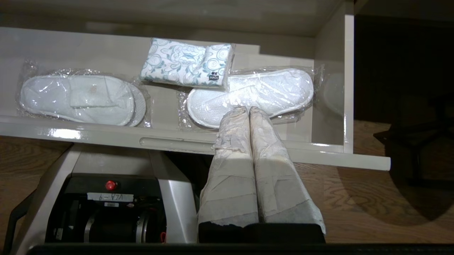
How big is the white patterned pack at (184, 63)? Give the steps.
Actual size ~ 18.9 cm
Opposite edges: (146, 60), (230, 67)
Size in the image = sqrt((230 - 146)**2 + (67 - 60)**2) = 84 px
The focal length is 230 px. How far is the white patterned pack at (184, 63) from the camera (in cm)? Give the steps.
Distance from the camera = focal length * actual size / size in the image = 230 * 18.9 / 84 = 51.8 cm
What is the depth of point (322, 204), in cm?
86.2
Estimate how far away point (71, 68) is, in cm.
52.9
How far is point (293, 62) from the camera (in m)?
0.537
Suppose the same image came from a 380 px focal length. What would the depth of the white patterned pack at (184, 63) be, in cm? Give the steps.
Distance from the camera = focal length * actual size / size in the image = 380 * 18.9 / 84 = 85.5 cm
